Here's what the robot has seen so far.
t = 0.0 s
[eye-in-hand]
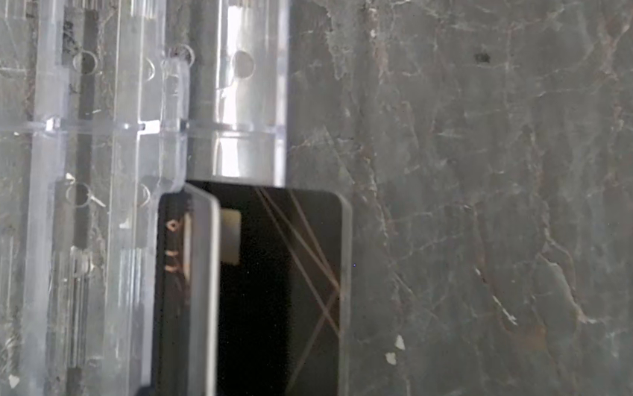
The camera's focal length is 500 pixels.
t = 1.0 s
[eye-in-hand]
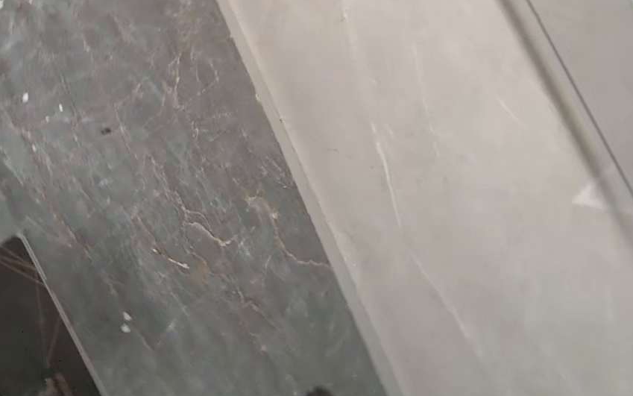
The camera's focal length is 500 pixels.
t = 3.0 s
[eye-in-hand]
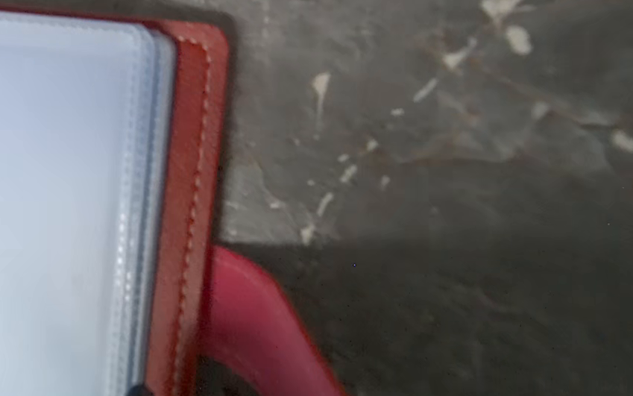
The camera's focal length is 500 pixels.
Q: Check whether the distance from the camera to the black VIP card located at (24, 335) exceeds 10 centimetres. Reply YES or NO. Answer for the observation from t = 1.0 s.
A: YES.
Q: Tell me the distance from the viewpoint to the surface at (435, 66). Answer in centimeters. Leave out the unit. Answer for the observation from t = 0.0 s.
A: 24.8
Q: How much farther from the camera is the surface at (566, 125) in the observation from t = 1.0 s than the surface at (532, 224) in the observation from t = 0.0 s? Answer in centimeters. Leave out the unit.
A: 11.3
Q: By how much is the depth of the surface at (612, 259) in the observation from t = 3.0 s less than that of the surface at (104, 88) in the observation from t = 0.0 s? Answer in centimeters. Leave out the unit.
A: 8.3
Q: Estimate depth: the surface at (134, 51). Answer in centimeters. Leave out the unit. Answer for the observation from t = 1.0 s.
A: 39.5
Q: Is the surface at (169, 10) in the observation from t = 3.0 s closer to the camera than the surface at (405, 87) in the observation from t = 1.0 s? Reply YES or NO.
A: YES.
